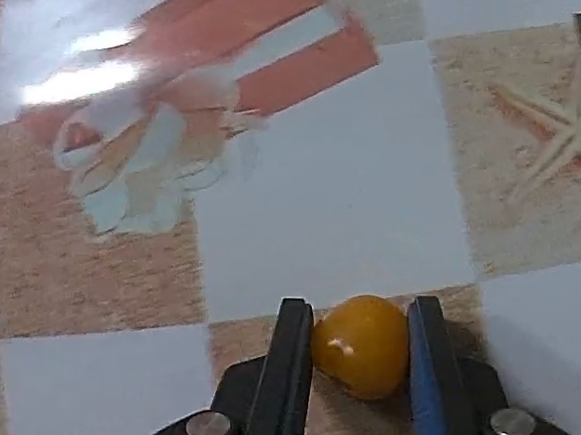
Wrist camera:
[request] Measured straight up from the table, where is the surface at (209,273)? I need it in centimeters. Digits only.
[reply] 0.0
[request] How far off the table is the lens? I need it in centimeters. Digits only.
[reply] 13.4
